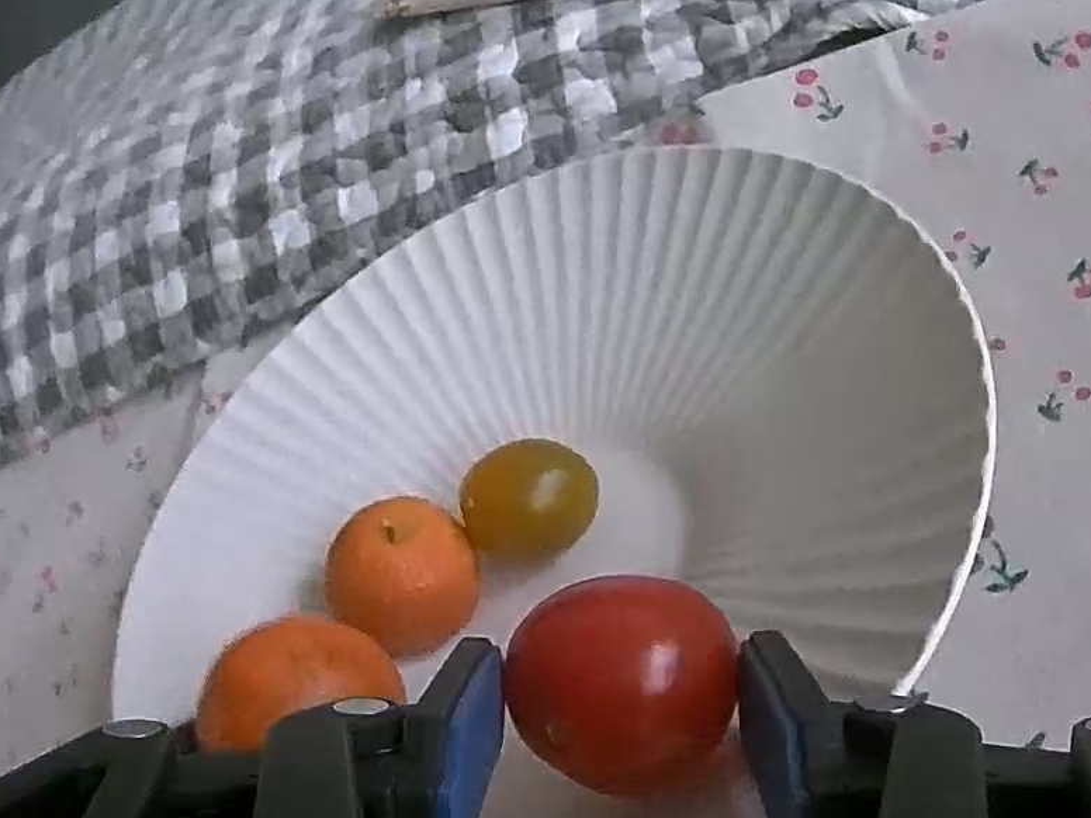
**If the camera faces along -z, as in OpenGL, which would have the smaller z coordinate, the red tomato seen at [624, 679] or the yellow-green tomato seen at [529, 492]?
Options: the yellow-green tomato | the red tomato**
the yellow-green tomato

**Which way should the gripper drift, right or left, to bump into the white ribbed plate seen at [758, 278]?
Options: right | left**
right

